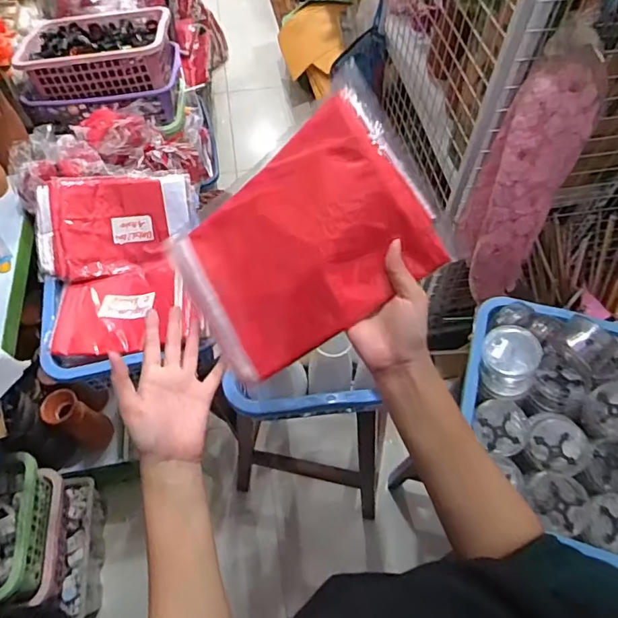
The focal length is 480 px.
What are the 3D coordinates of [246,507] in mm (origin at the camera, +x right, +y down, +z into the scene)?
(-193, 609, 1476)

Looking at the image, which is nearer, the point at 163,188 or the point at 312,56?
the point at 163,188

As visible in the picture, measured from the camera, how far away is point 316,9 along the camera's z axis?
2254mm

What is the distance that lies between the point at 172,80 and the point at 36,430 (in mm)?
1087

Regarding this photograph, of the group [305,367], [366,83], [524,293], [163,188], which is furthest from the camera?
[366,83]

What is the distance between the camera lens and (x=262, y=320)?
48.8cm

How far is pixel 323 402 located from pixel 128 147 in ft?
3.219

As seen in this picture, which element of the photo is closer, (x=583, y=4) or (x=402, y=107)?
(x=583, y=4)

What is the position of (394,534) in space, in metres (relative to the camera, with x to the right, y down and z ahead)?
(0.247, 0.649, 1.386)

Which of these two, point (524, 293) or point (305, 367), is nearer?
point (305, 367)

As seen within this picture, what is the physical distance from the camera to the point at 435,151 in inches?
53.29

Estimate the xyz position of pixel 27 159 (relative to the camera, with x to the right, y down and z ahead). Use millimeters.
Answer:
(-707, -377, 1212)

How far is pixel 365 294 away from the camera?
1.437ft

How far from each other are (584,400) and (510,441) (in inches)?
5.81

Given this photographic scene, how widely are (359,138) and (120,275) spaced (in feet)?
2.277

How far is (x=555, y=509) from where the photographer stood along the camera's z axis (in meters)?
0.734

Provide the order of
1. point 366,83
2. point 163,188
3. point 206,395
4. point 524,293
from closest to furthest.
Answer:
point 206,395 < point 163,188 < point 524,293 < point 366,83

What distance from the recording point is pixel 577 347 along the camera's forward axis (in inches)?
33.32

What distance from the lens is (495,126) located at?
97.0 cm

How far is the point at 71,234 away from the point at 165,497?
2.225 ft

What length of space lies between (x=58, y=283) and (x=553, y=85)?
96.3 cm

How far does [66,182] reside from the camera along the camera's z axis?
3.075 feet

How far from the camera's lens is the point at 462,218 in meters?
1.168
